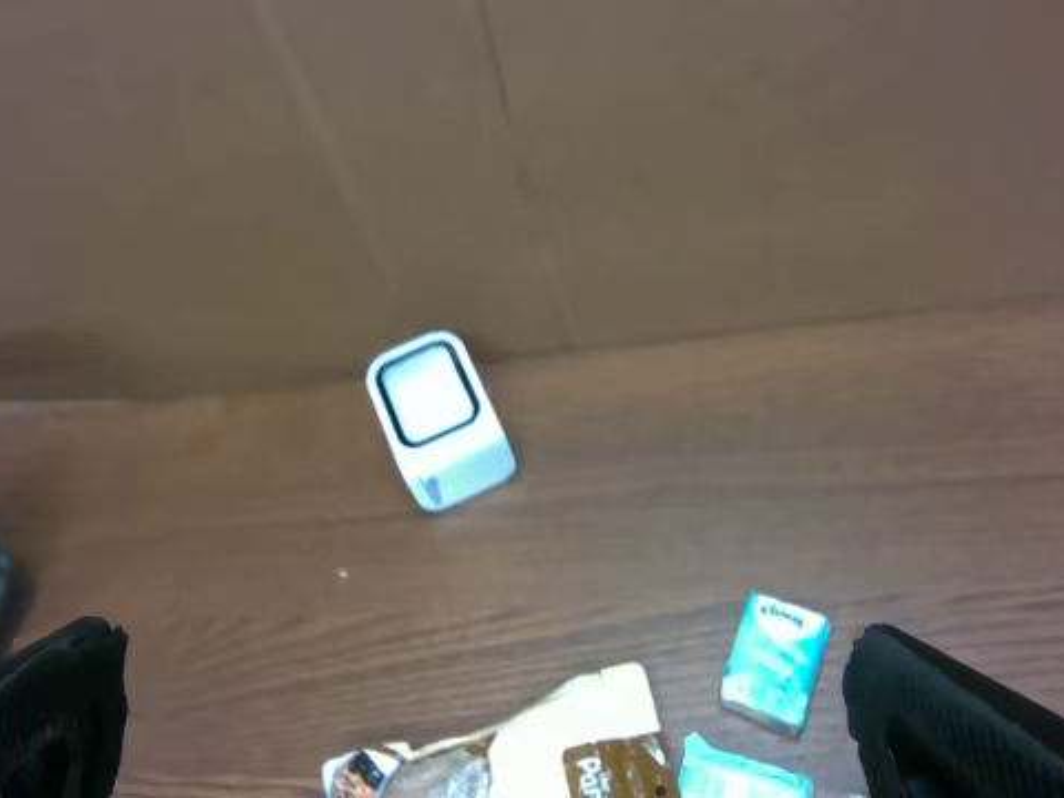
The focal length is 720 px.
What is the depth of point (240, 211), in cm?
60.4
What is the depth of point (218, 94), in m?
0.518
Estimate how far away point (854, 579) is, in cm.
49.9
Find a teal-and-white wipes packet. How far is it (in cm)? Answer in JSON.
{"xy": [783, 635], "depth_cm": 46.2}
